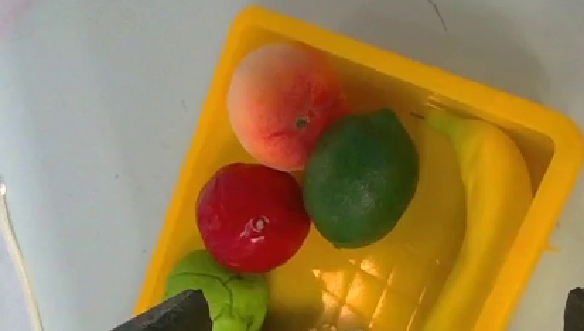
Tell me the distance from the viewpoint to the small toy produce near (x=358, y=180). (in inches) 13 inches
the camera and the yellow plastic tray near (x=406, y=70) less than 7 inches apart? No
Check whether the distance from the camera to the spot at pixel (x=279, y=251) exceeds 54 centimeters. No
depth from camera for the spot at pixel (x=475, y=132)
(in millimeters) 323 millimeters
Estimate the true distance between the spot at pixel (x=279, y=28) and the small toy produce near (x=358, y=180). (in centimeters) 11 centimeters
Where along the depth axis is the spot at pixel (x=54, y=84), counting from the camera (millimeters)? 678 millimeters
